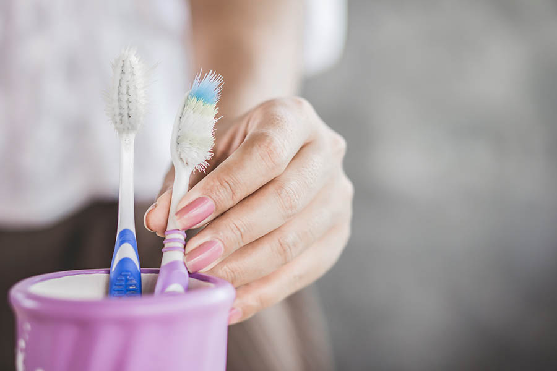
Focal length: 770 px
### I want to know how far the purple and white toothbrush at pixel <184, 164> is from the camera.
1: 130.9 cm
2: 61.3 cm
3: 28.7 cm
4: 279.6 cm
3

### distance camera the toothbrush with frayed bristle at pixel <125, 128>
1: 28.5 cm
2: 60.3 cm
1

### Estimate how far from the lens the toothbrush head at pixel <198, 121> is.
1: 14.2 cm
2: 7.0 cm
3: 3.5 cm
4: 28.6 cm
4

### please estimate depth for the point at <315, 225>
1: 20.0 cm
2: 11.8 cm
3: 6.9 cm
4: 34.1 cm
4

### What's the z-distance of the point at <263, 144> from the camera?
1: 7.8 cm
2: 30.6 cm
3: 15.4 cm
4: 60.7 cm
2

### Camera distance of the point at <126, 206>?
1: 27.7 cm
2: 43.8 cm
1

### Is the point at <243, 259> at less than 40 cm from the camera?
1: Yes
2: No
1

